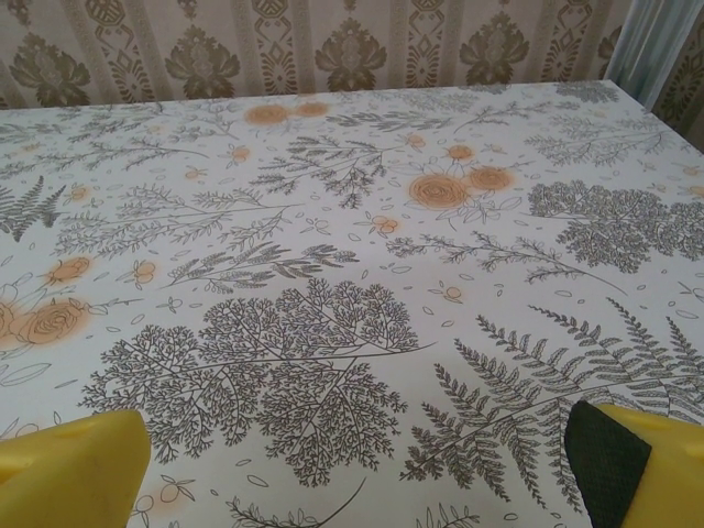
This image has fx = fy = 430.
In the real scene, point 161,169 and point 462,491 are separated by 29.3 centimetres, point to point.
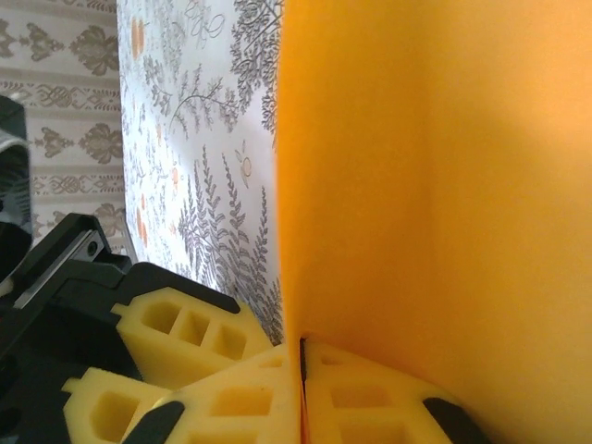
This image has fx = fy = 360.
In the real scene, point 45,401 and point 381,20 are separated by 11.8 centimetres, point to point.
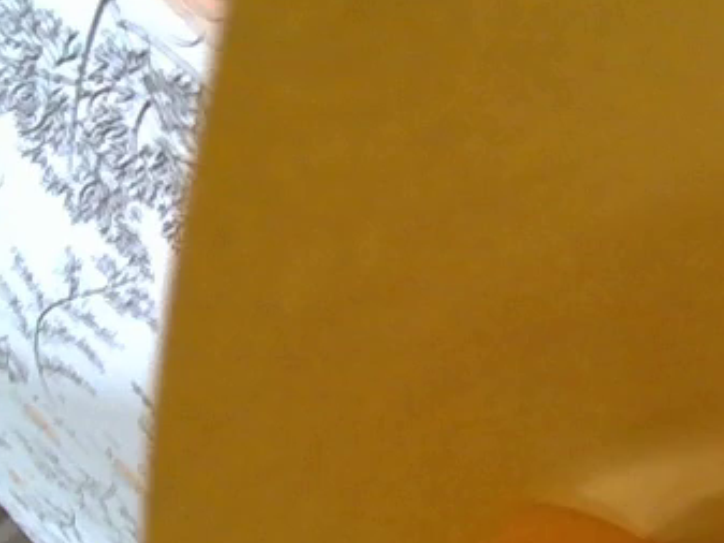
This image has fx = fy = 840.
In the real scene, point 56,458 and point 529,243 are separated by 29.0 centimetres, point to point.
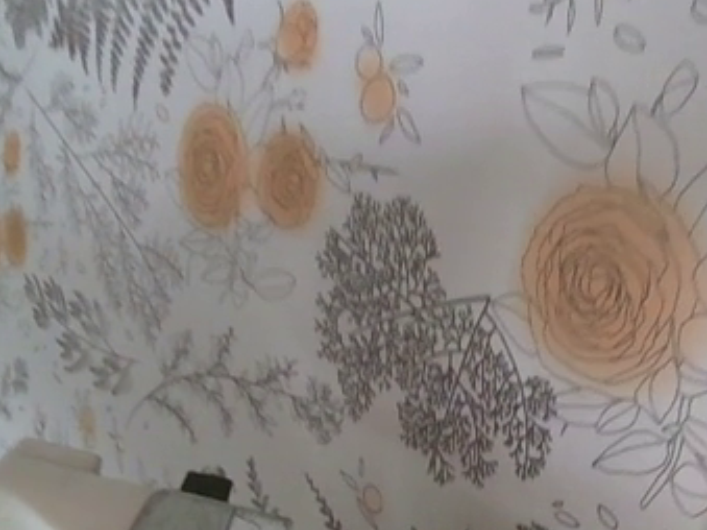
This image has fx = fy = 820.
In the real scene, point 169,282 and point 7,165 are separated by 16.0 centimetres, point to point.
